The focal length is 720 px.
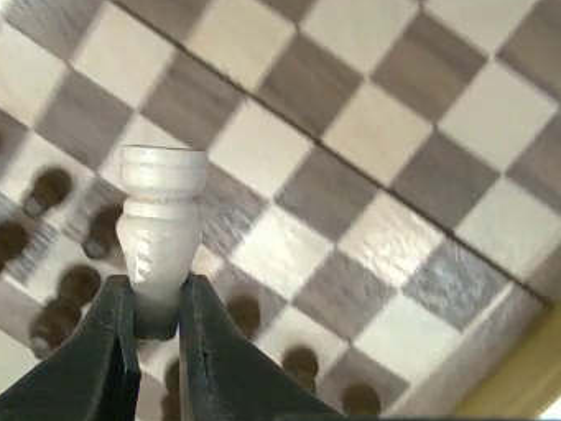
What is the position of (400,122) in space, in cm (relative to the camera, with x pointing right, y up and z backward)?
(4.2, 3.2, -26.9)

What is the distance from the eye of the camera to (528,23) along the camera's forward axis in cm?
26.0

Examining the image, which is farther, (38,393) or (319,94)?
(319,94)

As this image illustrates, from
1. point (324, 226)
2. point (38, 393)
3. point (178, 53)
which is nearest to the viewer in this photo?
point (38, 393)

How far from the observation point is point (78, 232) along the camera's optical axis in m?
0.280

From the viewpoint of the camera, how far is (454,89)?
26.6 cm

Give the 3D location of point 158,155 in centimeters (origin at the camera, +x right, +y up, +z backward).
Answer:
(-2.3, 1.0, -13.1)

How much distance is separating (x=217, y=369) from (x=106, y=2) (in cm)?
19.5

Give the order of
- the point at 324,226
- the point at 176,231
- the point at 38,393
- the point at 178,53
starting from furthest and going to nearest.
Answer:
1. the point at 324,226
2. the point at 178,53
3. the point at 176,231
4. the point at 38,393

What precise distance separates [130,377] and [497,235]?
0.716ft

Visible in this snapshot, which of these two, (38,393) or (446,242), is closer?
(38,393)

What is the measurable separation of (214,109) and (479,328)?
134mm

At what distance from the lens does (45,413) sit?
7.4 cm

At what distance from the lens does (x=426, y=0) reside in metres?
0.257

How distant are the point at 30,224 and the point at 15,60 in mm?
66

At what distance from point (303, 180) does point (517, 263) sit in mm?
87

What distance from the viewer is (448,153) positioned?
273mm

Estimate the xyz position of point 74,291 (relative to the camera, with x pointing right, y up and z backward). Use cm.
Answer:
(-8.3, -3.3, -28.0)

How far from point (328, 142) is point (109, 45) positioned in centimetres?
8.8

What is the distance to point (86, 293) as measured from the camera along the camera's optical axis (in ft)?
0.923

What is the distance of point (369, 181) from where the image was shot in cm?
27.6

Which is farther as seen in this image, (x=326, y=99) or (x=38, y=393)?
(x=326, y=99)

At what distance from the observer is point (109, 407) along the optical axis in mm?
78
